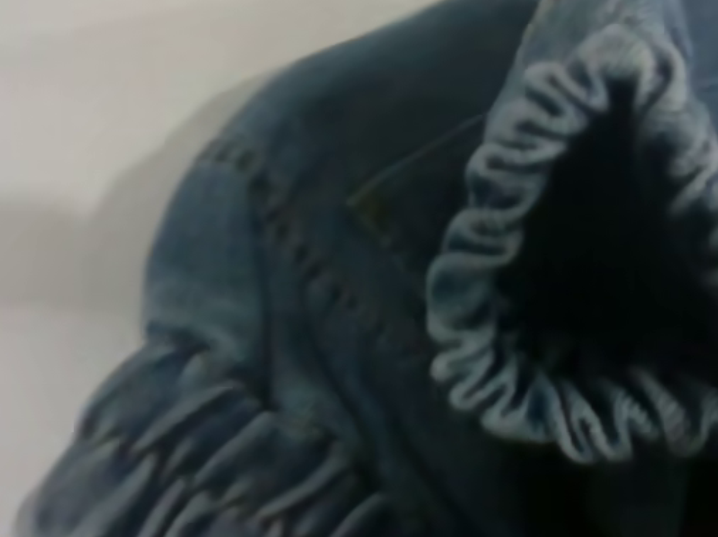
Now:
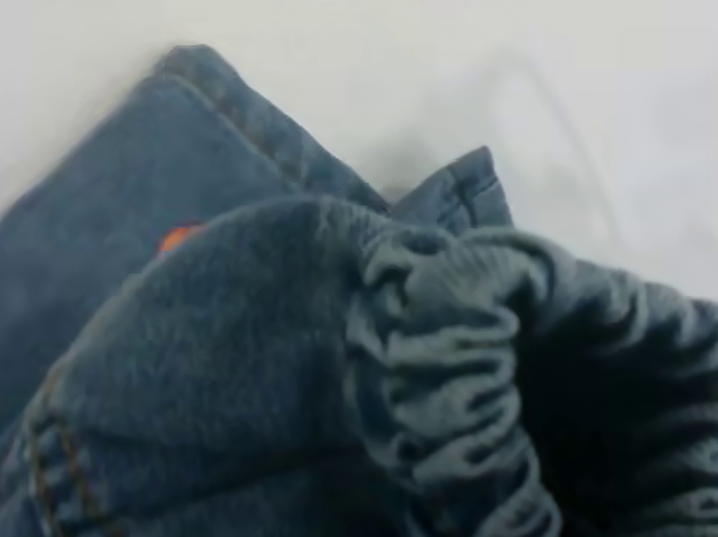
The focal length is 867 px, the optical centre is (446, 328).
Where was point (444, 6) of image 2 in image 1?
out of view
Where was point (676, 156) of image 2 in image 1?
out of view
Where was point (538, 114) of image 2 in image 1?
out of view
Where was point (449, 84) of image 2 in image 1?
out of view
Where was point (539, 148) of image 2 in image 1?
out of view
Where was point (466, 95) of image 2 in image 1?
out of view
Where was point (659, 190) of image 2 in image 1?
out of view
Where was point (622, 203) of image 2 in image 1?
out of view
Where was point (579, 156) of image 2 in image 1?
out of view
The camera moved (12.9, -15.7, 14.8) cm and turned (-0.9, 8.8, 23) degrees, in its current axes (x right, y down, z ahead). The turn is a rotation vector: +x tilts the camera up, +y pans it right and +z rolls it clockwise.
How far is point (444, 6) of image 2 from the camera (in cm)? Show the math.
In image 1: out of view, so can't triangulate
Depth by eye ≈ 32.4 cm
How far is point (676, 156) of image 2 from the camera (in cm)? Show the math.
In image 1: out of view, so can't triangulate
Depth by eye ≈ 39.2 cm
